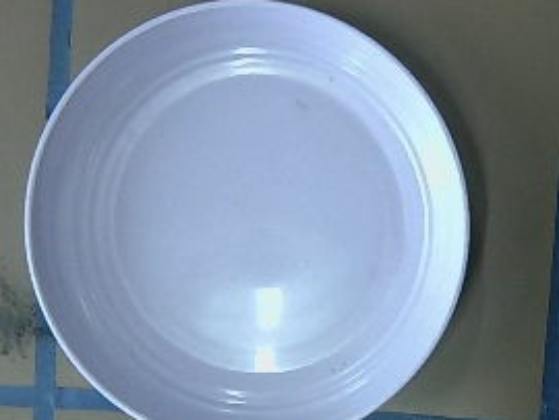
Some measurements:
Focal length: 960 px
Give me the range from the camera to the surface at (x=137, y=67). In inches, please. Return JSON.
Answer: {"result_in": 17.8}
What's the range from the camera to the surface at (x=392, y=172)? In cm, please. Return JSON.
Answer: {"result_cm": 44.3}
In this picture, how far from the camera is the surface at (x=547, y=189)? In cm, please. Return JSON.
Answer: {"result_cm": 43.1}
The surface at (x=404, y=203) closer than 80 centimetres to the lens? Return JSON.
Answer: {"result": true}
